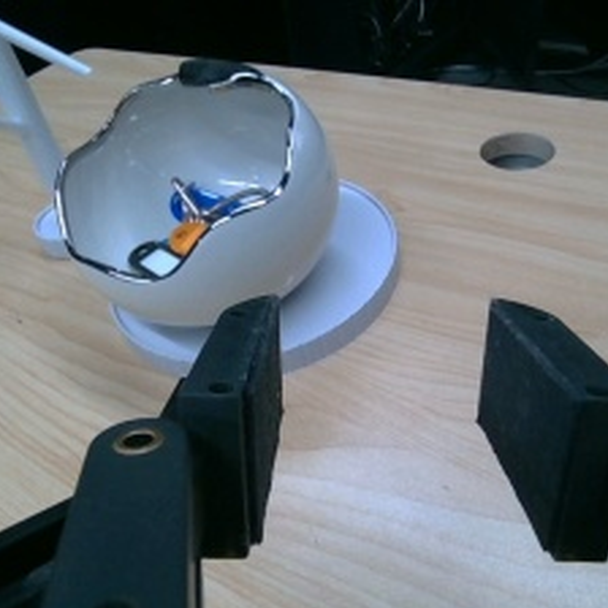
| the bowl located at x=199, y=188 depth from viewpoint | 13.6 in |
